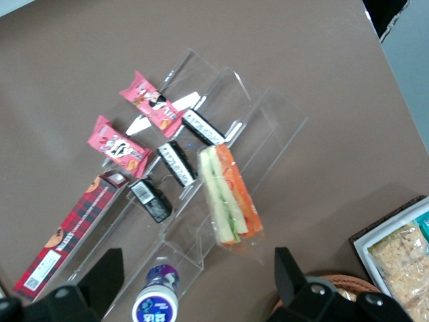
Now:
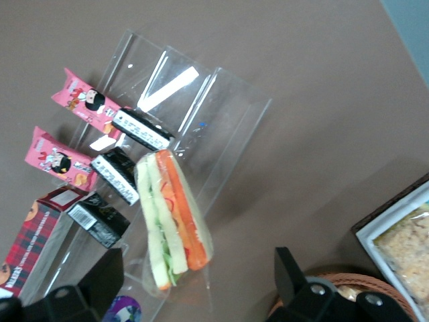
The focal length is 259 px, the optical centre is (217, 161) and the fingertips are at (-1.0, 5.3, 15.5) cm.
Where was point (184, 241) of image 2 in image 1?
[243, 212]
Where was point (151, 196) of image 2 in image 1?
[215, 178]
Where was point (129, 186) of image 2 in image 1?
[186, 171]
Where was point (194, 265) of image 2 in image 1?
[251, 229]
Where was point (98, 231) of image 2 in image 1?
[153, 206]
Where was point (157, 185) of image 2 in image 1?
[219, 170]
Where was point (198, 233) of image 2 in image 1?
[253, 207]
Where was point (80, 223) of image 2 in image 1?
[139, 197]
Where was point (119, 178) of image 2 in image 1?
[179, 163]
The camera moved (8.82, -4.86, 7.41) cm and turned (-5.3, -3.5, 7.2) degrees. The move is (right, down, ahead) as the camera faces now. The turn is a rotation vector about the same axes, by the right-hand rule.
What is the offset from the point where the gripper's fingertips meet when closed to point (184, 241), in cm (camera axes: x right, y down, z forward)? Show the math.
Match in image 1: (243, 212)
Lens distortion: small
Corrected for the turn = (243, 212) rotated by (5.3, 3.5, -7.2) degrees = (263, 183)
Parallax in x = 263 - 184 = 79 px
Pixels from centre = 263 - 217 = 46 px
Depth = (focal length * move right - pixels from centre * move ahead) / parallax = (259 * 8.82 - 46 * 7.41) / 79 = (2284.38 - 340.86) / 79 = 1943.52 / 79 = 24.6 cm
Right of the camera = (x - centre x) * depth / focal length = (184 - 217) * 24.6 / 259 = -3.1 cm
Down from the camera = (y - centre y) * depth / focal length = (241 - 161) * 24.6 / 259 = 7.6 cm
Offset = (right, down, depth) - fingertips = (-3.1, 7.6, 24.6) - (-1.0, 5.3, 15.5) = (-2.1, 2.3, 9.1) cm
If I closed now, would that point be between the fingertips? no
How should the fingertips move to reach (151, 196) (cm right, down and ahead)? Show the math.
Match in image 1: (215, 178)
Lens distortion: small
Corrected for the turn = (215, 178) rotated by (5.3, 3.5, -7.2) degrees = (231, 153)
Parallax in x = 231 - 151 = 80 px
Pixels from centre = 231 - 217 = 14 px
Depth = (focal length * move right - pixels from centre * move ahead) / parallax = (259 * 8.82 - 14 * 7.41) / 80 = (2284.38 - 103.74) / 80 = 2180.64 / 80 = 27.3 cm
Right of the camera = (x - centre x) * depth / focal length = (151 - 217) * 27.3 / 259 = -7.0 cm
Down from the camera = (y - centre y) * depth / focal length = (196 - 161) * 27.3 / 259 = 3.7 cm
Offset = (right, down, depth) - fingertips = (-7.0, 3.7, 27.3) - (-1.0, 5.3, 15.5) = (-6.0, -1.6, 11.8) cm
If I closed now, would that point be between the fingertips? no
